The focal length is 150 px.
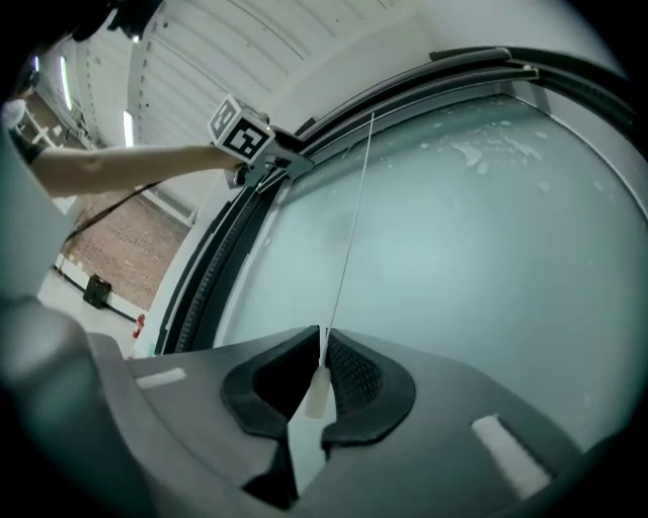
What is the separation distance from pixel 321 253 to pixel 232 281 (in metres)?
0.330

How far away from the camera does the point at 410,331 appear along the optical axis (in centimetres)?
11.5

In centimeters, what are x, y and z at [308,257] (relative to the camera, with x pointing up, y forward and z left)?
(-0.7, 26.5, 2.5)

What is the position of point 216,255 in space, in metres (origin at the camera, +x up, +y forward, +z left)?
(-0.007, 0.402, 0.317)

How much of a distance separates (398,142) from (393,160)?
8.0cm

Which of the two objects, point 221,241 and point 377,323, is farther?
point 221,241

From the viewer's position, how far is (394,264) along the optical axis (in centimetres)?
15.9

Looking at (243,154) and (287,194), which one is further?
(287,194)

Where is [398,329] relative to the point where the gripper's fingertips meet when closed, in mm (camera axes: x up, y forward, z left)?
(-16, 16, -76)

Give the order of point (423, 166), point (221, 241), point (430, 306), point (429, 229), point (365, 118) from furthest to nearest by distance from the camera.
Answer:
point (221, 241)
point (365, 118)
point (423, 166)
point (429, 229)
point (430, 306)

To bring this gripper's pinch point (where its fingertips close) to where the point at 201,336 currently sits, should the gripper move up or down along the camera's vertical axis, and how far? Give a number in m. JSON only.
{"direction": "down", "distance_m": 0.173}

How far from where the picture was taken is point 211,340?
332 millimetres

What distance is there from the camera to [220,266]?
0.397 m

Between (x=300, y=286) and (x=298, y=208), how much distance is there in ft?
0.797

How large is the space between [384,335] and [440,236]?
0.118 metres

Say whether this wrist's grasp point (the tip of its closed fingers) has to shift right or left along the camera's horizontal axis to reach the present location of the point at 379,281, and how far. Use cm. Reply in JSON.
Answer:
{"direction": "right", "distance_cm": 6.9}

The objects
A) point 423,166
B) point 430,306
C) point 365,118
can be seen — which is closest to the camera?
point 430,306

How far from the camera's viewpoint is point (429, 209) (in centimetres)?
16.2

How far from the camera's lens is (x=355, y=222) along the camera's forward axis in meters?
0.235

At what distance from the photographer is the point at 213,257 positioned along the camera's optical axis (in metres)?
0.403

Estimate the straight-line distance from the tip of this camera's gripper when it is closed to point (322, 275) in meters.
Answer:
0.116

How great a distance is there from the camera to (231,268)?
16.57 inches

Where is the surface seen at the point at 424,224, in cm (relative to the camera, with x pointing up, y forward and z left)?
(3.4, 15.8, -11.9)

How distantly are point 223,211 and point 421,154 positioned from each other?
9.910 ft

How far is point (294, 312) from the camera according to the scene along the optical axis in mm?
216

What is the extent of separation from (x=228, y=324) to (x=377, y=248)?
0.391 m
